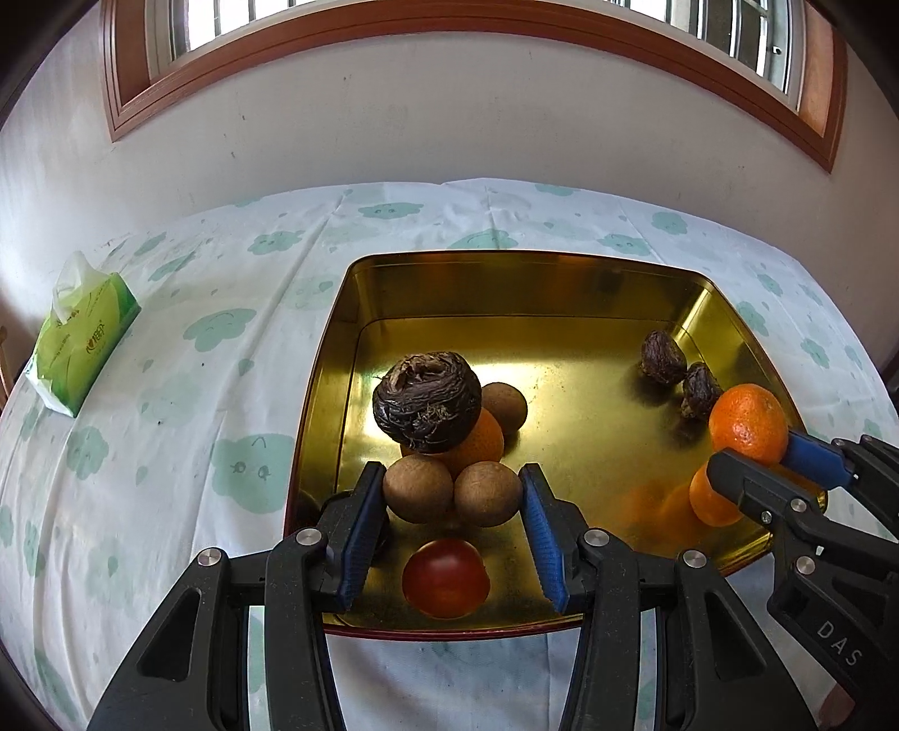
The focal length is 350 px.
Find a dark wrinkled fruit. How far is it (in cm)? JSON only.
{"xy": [426, 404], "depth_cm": 10.9}
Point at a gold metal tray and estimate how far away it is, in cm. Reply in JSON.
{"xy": [557, 326], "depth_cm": 21.6}
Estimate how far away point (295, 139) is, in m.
0.423
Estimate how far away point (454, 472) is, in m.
0.124
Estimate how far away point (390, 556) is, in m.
0.130
